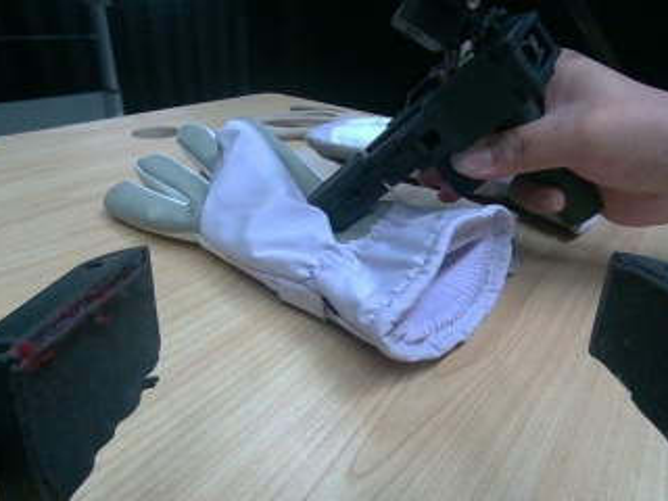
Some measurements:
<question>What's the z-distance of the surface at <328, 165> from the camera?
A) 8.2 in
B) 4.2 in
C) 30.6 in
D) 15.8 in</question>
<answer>D</answer>
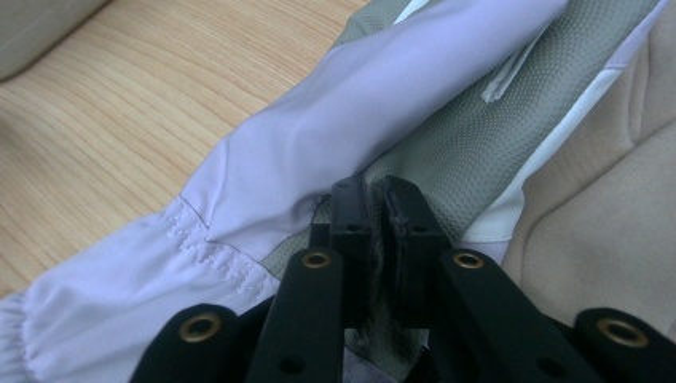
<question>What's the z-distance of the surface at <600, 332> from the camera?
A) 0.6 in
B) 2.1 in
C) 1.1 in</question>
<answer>B</answer>
